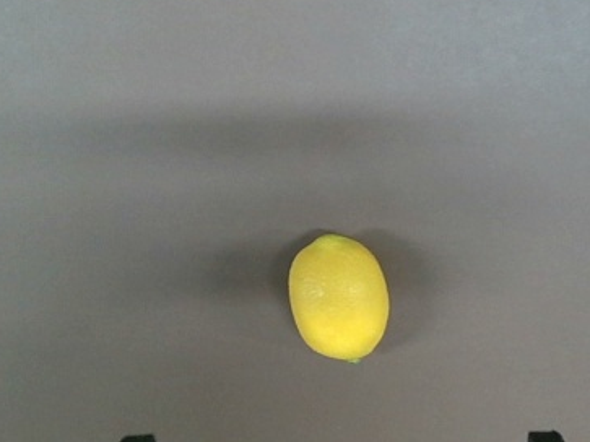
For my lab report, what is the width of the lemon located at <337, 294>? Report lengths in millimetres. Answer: 61
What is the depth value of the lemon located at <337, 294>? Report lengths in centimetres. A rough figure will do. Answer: 37
